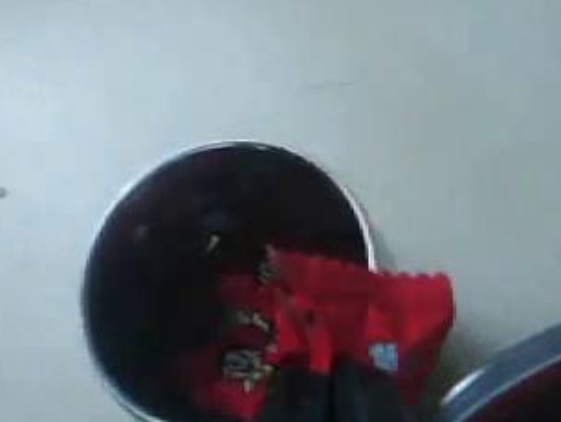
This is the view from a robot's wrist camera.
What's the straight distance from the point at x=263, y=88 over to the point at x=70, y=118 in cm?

About 6.7 cm

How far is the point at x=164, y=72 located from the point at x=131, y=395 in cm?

About 14.2 cm

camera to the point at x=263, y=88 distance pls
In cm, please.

About 30.1 cm

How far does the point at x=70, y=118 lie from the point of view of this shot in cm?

About 31.3 cm

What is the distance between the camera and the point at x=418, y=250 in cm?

About 27.0 cm

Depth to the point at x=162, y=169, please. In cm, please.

About 21.1 cm

